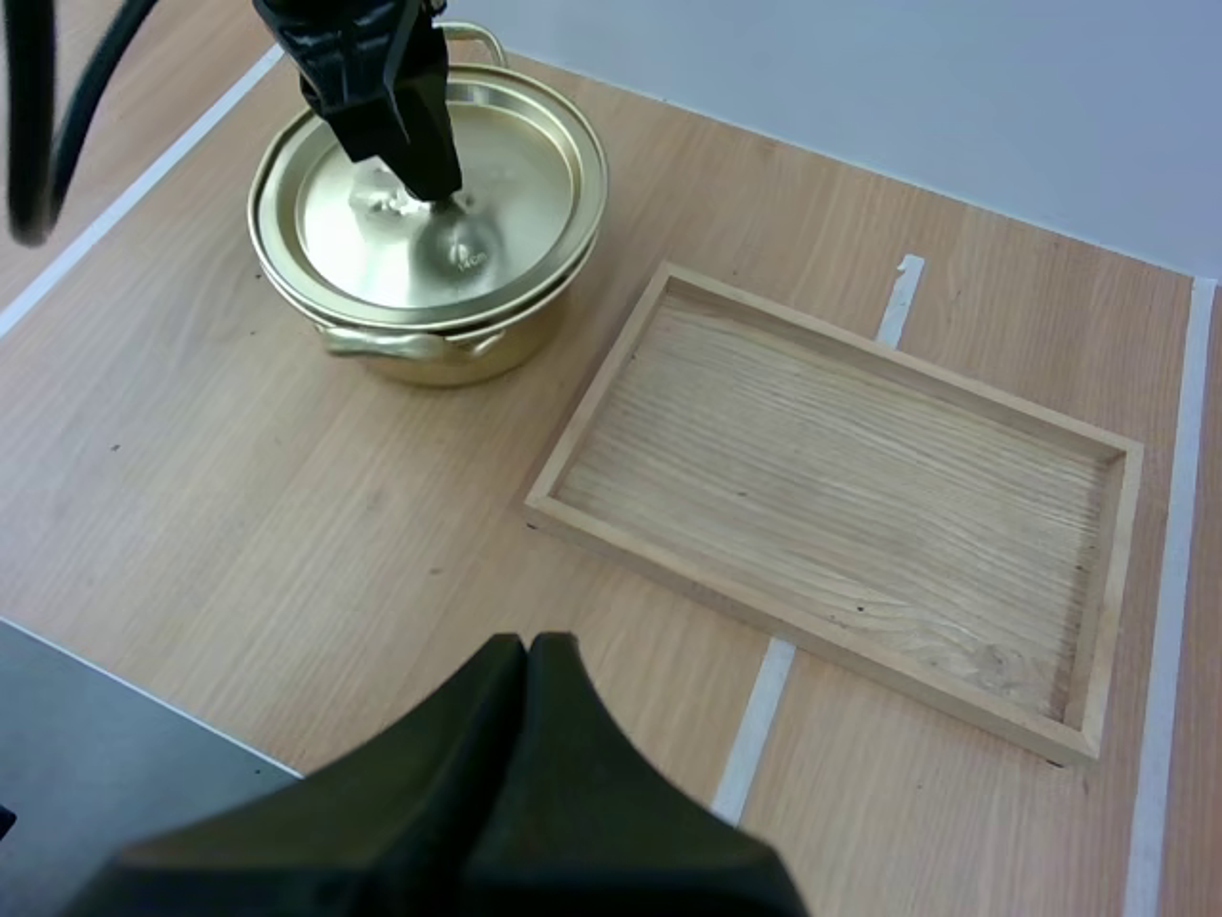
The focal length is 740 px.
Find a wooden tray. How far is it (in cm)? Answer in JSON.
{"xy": [875, 507], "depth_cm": 35.8}
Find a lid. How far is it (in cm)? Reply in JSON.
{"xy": [358, 253], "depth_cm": 33.6}
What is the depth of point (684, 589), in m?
0.338
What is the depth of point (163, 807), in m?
0.296
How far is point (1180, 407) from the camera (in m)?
0.397
